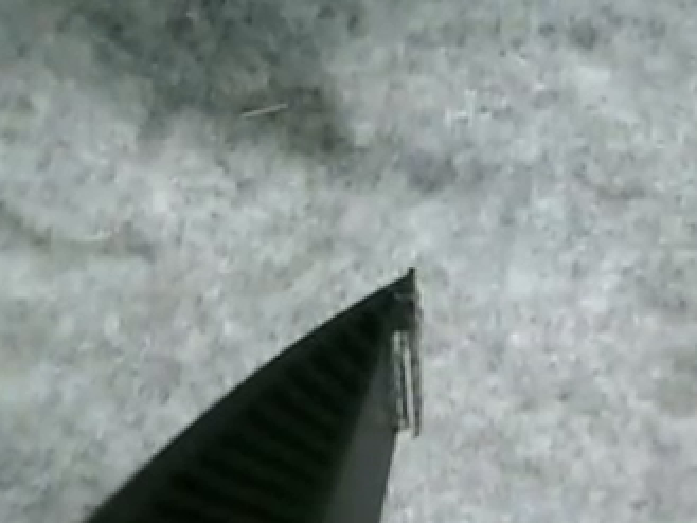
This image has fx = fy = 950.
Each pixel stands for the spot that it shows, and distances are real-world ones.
### Distance, the point at [24, 426] to the point at [47, 39]?
6.2 cm

### Tell me the distance from the viewpoint to the point at [246, 147].
14.3 cm

### Measured from the camera, is the point at [47, 39] farther than the point at [24, 426]?
No

